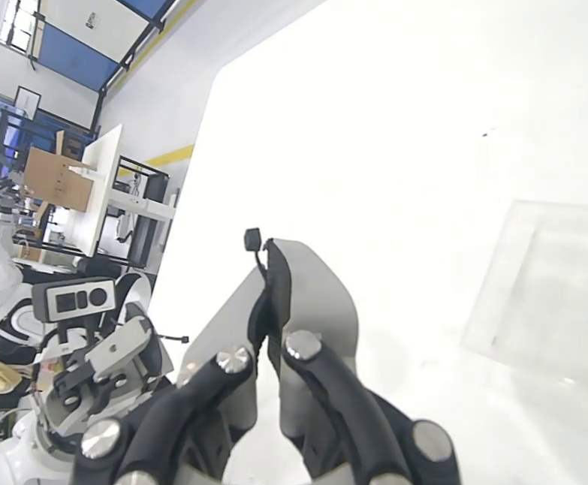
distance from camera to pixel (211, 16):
100 inches
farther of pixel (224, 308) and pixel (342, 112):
pixel (342, 112)
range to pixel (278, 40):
22 inches
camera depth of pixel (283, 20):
71 inches
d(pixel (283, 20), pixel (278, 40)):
59 inches
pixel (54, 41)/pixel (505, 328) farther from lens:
pixel (54, 41)
